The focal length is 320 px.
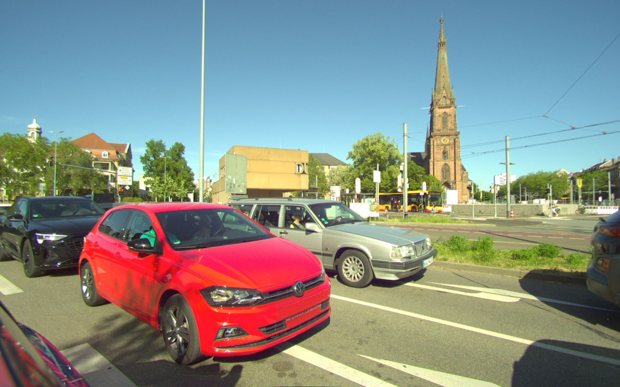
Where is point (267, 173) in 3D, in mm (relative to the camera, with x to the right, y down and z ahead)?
(-4421, -2102, 37434)

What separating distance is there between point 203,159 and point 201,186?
123 cm

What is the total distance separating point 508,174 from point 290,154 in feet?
73.2

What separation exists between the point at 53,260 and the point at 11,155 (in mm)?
100107

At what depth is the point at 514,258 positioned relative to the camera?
7496 millimetres

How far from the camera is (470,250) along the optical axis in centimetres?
845

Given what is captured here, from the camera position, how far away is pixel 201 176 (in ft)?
48.1

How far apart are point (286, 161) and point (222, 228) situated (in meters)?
33.8

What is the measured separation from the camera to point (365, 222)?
6.36 meters

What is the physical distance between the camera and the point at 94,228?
186 inches

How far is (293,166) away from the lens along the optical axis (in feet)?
127

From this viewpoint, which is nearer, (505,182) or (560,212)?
(505,182)

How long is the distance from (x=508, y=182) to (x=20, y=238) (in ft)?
106

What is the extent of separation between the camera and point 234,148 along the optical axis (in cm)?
3615

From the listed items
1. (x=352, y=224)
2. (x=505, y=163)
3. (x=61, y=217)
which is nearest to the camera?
(x=352, y=224)

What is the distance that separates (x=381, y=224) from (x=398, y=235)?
0.72m

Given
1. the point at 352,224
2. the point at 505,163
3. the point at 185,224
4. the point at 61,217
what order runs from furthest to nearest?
the point at 505,163
the point at 61,217
the point at 352,224
the point at 185,224

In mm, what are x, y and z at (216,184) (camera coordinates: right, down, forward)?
(-14116, -1240, 51020)

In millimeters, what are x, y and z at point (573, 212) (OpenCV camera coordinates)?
(33125, 2406, 39692)

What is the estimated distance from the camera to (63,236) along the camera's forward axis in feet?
20.9

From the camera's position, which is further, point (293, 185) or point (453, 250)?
point (293, 185)

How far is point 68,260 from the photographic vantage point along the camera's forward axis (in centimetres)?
630

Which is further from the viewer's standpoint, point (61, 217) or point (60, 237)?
point (61, 217)
